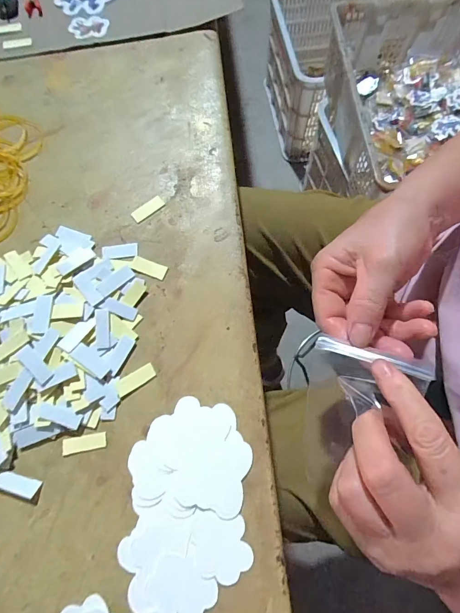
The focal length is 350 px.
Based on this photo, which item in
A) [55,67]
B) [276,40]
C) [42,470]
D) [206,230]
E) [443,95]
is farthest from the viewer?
[276,40]

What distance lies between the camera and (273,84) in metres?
1.164

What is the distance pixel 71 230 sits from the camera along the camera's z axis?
0.279 m

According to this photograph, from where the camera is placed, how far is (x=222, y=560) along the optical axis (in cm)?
21.5

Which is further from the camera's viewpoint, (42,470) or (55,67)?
(55,67)

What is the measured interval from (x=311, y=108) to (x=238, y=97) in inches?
14.01

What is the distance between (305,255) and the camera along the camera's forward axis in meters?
0.406

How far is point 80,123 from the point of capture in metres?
0.312

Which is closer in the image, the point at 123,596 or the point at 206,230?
the point at 123,596

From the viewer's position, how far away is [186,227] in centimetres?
27.8

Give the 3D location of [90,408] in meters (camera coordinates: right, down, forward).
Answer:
(-0.092, 0.067, 0.238)

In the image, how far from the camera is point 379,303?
0.217m

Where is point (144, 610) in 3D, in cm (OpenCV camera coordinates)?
(-4.9, 17.4, 21.1)

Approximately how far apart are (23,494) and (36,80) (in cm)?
35.2

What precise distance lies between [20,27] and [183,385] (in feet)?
1.306

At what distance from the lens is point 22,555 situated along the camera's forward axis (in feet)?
0.730

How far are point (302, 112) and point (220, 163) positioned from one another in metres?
0.847

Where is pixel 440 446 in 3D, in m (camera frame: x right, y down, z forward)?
(0.106, 0.071, 0.176)

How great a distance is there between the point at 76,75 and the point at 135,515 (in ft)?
1.235

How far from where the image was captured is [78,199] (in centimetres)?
29.0

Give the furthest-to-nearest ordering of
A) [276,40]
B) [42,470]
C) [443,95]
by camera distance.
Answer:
[276,40]
[443,95]
[42,470]

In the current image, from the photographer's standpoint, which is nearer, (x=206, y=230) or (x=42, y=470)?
(x=42, y=470)

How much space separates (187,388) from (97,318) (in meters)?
0.082
